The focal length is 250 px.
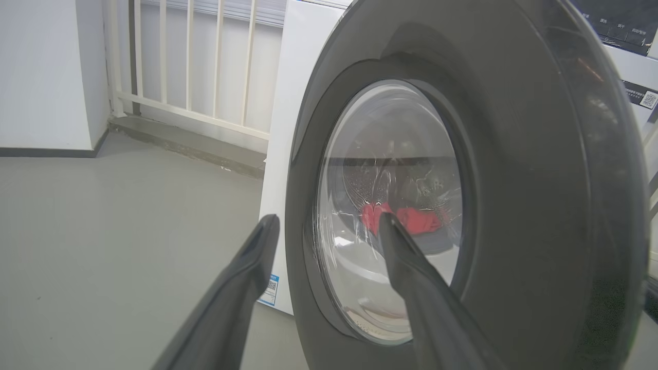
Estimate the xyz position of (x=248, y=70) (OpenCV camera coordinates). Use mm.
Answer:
(-338, -469, 1057)

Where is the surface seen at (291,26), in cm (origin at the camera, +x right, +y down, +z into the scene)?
(-6.2, -26.3, 42.1)

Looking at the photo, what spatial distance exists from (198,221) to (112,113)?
878 millimetres

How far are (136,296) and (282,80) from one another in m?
0.64

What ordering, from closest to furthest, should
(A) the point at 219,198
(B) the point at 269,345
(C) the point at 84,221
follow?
(B) the point at 269,345
(C) the point at 84,221
(A) the point at 219,198

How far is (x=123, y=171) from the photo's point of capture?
108.5cm

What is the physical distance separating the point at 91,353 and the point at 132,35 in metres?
1.28

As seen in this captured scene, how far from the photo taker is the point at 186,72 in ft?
3.75

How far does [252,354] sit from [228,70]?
106.8 centimetres

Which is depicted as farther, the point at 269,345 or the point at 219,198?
the point at 219,198

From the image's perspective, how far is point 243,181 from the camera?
1200 mm

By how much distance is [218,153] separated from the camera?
1.20 metres

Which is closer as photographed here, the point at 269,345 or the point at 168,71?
the point at 269,345

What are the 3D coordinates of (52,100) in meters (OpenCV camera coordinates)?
(-1.107, -0.320, 0.939)

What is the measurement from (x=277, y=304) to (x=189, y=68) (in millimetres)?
1085

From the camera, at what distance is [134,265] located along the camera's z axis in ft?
2.27

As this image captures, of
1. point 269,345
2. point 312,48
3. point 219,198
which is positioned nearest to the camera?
point 312,48

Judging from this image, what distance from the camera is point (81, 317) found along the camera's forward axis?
0.53m

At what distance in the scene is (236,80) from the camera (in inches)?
43.55

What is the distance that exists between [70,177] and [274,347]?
1.08m

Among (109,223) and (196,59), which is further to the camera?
(196,59)

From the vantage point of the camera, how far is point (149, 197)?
962mm

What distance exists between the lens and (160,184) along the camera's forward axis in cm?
104.9
